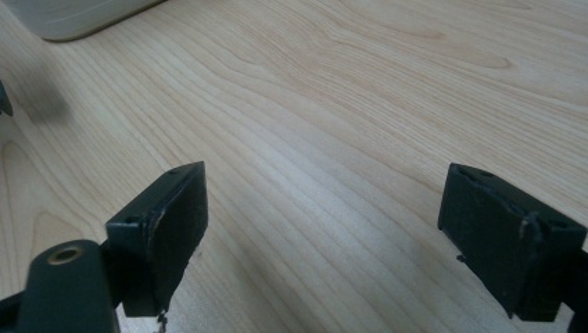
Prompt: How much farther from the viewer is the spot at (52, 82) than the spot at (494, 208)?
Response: 11.3 centimetres

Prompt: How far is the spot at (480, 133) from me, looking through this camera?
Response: 13.8 centimetres

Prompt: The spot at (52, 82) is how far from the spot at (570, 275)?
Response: 25.2 centimetres

